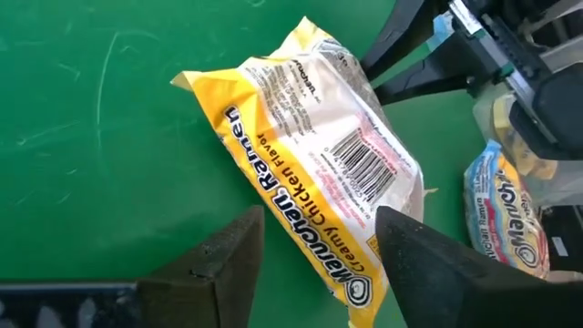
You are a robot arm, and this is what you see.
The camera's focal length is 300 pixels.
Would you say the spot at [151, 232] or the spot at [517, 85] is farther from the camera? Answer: The more distant is the spot at [517, 85].
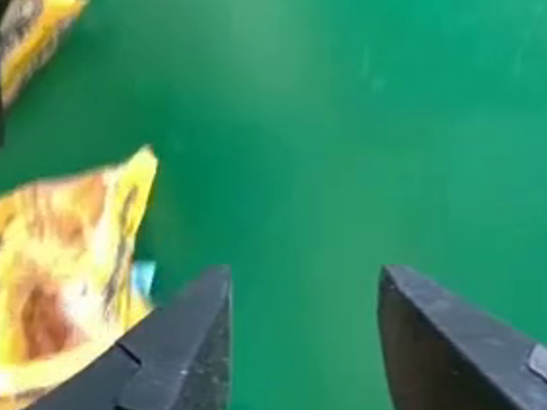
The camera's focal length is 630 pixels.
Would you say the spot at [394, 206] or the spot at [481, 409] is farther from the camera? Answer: The more distant is the spot at [394, 206].
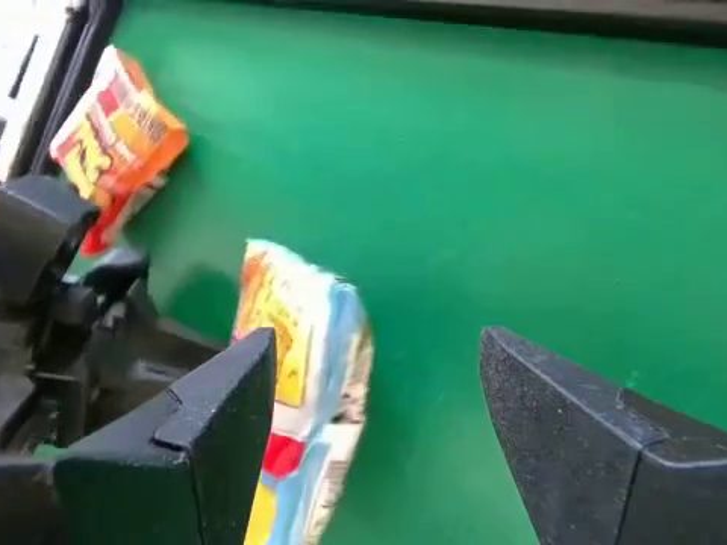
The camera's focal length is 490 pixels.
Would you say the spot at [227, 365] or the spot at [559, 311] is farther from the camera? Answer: The more distant is the spot at [559, 311].
